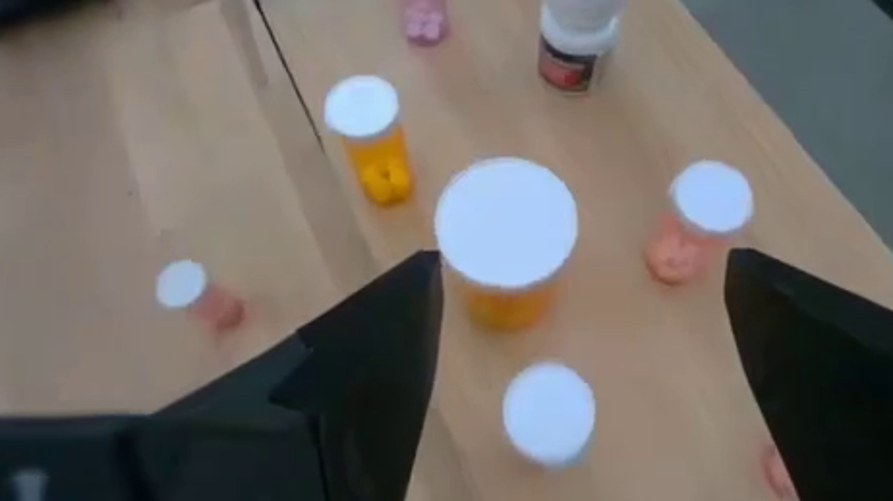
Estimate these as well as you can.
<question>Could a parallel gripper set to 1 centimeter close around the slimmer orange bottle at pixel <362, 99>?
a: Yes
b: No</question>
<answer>b</answer>
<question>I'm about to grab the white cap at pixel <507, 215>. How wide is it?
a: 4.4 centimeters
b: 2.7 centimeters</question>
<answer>a</answer>
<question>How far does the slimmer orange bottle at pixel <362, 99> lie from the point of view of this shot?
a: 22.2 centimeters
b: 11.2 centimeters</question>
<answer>a</answer>
